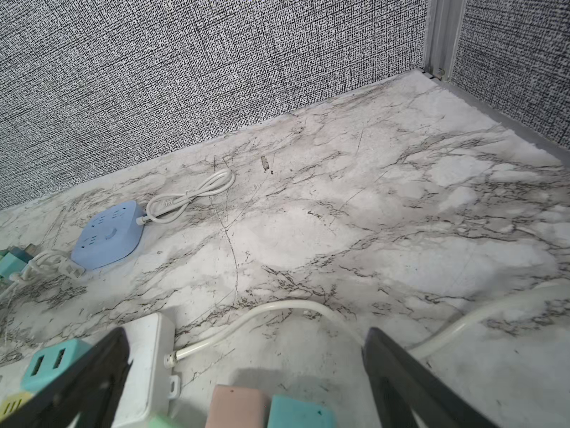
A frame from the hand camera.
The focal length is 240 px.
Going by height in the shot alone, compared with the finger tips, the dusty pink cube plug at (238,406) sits lower.
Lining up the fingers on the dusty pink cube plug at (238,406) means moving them 0.9cm left and 10.3cm down.
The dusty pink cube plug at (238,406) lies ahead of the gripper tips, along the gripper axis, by 2.9cm.
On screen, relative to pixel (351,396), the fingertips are higher.
